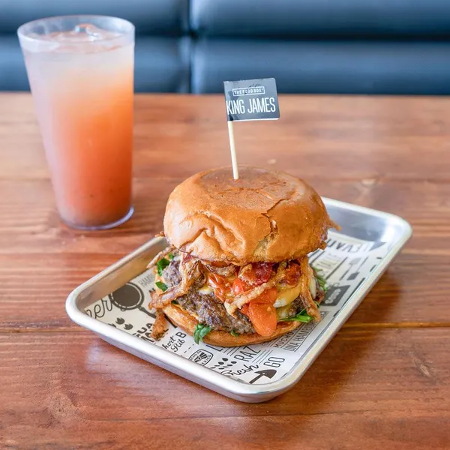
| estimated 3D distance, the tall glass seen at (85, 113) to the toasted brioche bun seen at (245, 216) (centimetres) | 17.7 |
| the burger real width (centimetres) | 12.0 |
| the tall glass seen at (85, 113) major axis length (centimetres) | 16.1 |
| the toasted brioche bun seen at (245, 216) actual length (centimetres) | 10.6 |
